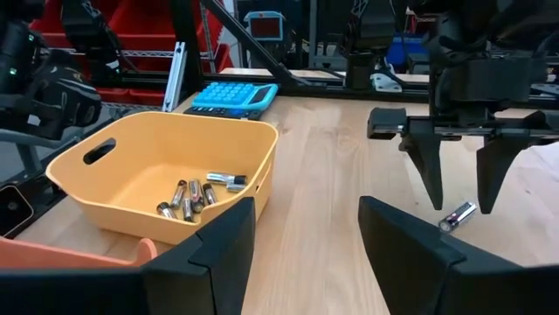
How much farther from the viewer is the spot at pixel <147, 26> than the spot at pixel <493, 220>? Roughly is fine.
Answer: 987 mm behind.
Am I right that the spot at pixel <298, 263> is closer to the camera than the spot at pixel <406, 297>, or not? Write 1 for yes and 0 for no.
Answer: 0
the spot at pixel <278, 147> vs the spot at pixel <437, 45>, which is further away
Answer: The spot at pixel <278, 147> is further.
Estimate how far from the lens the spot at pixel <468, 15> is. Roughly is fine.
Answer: 261 mm.
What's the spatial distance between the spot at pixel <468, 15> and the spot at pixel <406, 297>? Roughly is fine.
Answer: Roughly 289 mm in a straight line.
